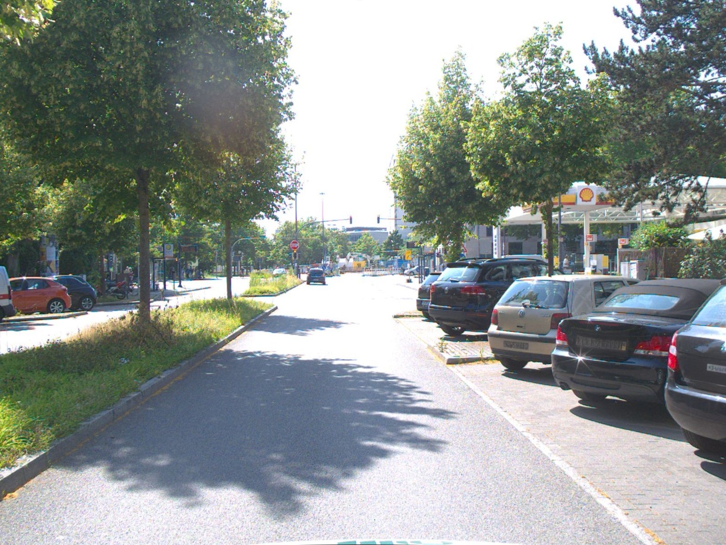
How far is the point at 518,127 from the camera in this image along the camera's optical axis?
14.2 meters

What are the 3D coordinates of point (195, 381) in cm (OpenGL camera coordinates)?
(-229, -143, -1002)

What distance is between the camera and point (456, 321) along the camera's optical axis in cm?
1626

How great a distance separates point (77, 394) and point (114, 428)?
0.81m

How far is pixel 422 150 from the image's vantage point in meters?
24.9

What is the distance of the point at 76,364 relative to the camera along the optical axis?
9660 mm

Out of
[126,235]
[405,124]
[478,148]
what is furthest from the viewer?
[126,235]

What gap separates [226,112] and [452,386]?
249 inches

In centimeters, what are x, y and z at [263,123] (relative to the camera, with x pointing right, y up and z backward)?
(-181, 258, -1328)

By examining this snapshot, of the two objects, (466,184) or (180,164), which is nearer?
(180,164)

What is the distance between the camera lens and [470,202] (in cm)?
2469

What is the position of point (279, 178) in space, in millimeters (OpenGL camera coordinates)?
(-2830, 3014, -24705)

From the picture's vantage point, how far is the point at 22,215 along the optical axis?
2459 centimetres

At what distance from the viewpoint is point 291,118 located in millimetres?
14709

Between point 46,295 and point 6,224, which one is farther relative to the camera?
point 46,295

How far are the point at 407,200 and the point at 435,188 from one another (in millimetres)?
1465

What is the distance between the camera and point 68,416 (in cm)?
651

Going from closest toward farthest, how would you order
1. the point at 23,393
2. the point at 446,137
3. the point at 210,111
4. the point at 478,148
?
the point at 23,393 < the point at 210,111 < the point at 478,148 < the point at 446,137

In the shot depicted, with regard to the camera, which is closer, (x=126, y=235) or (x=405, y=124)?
(x=405, y=124)

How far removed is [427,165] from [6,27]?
65.9 ft

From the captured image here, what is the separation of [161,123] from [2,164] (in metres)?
15.5

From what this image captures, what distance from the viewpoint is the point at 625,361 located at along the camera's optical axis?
24.4 ft

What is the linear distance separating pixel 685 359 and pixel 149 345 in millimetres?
8740
